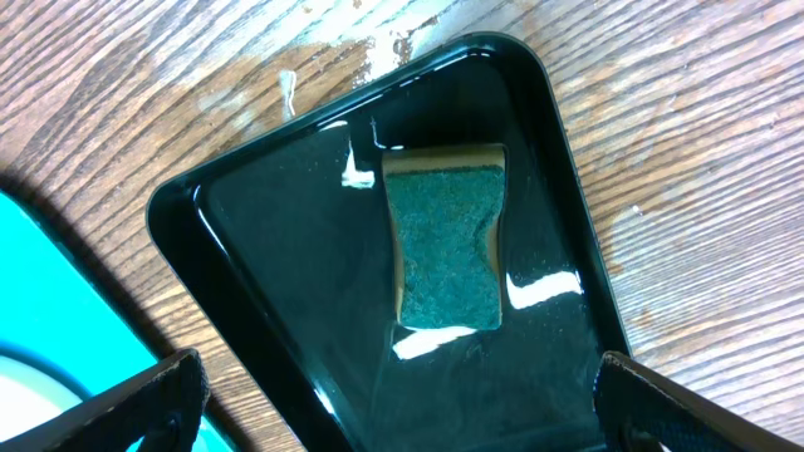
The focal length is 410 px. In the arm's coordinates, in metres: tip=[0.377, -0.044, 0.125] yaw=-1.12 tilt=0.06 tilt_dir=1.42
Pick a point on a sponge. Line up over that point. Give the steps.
Sponge: pixel (442, 245)
Where the gripper would land: (409, 215)
Gap right in the image ≈ 0.016 m
Gap up in the image ≈ -0.015 m
Image right, in the arm's axes = (cos(yaw), sin(yaw)) = (cos(-1.12), sin(-1.12)) = (0.436, -0.900)
Image up, in the arm's axes = (-sin(yaw), cos(yaw)) = (0.900, 0.436)
Move = gap right × image right + gap up × image up = 0.016 × (0.436, -0.900) + (-0.015) × (0.900, 0.436) = (-0.007, -0.021) m
New position = tip + move = (0.377, -0.044) + (-0.007, -0.021) = (0.370, -0.065) m
Length of the move = √((-0.007)² + (-0.021)²) = 0.022 m
Lined up before moving (within 0.02 m)? 0.022 ≥ 0.02, so no
